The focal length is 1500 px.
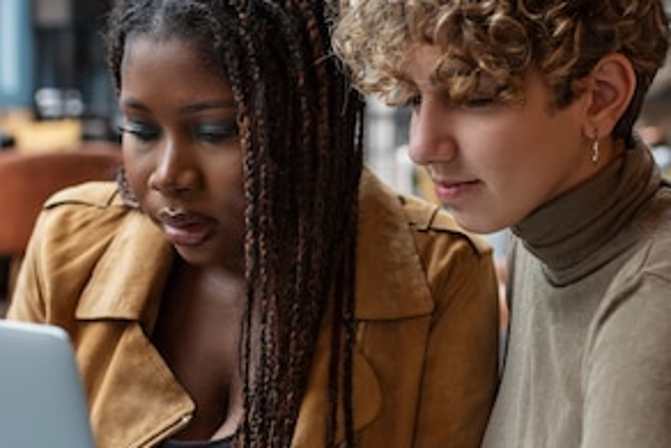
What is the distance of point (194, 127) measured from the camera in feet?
4.39

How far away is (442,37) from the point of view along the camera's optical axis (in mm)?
1018

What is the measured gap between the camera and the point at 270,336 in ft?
4.44

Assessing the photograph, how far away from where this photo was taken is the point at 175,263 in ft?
5.04

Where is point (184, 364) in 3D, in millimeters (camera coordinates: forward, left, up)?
(1484, 150, -140)

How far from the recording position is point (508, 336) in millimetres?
1216

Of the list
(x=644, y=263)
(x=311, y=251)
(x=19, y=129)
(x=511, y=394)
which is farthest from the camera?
(x=19, y=129)

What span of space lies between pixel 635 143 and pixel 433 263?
0.32 meters

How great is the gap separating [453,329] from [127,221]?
39cm

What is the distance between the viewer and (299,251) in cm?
137

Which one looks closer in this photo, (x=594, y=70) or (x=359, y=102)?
(x=594, y=70)

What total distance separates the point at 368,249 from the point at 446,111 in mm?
364

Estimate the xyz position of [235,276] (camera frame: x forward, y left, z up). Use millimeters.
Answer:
(1506, 101, -53)

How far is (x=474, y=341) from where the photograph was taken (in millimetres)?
1342

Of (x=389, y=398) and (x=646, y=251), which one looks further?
(x=389, y=398)

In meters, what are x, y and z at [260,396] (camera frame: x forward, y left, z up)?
(1.34, 0.07, -0.16)

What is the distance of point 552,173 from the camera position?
104 cm

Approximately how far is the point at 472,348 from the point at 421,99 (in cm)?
34

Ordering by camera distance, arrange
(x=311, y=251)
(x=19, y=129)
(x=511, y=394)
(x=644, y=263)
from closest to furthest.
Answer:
1. (x=644, y=263)
2. (x=511, y=394)
3. (x=311, y=251)
4. (x=19, y=129)

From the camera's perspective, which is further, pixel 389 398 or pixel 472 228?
pixel 389 398

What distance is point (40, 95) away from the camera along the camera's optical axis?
9871 mm

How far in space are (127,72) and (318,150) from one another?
0.19 metres

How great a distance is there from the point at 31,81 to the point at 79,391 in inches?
379
